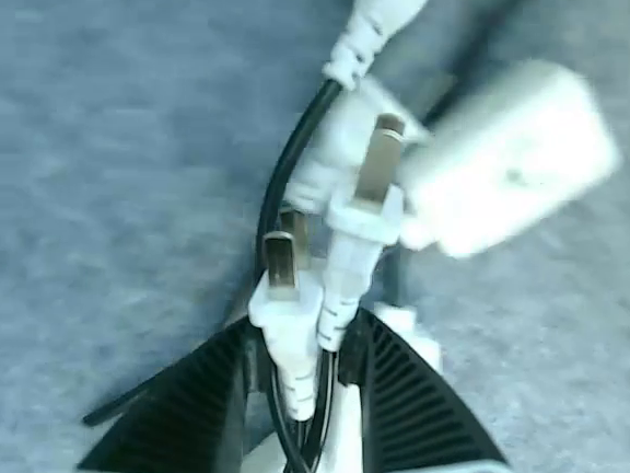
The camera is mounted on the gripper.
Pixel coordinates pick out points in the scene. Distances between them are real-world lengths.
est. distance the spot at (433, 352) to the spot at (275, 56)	10.3 centimetres
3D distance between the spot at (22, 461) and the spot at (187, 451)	14.4 centimetres
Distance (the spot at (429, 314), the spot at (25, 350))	13.9 centimetres
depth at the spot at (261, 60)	14.4 centimetres
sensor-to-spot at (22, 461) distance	18.8 centimetres
